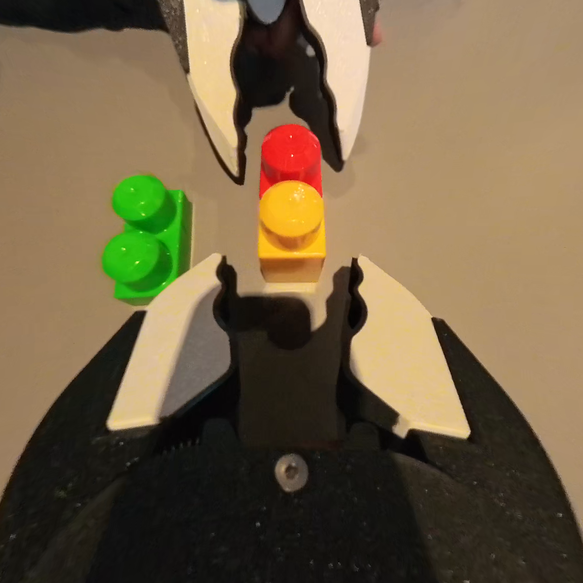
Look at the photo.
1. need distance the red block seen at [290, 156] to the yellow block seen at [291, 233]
Around 1.4 inches.
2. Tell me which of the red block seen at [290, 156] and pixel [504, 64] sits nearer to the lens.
The red block seen at [290, 156].
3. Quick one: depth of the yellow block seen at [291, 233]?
Around 4.4 inches.
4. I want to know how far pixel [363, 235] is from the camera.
Around 6.7 inches.
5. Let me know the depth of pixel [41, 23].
Around 9.0 inches.
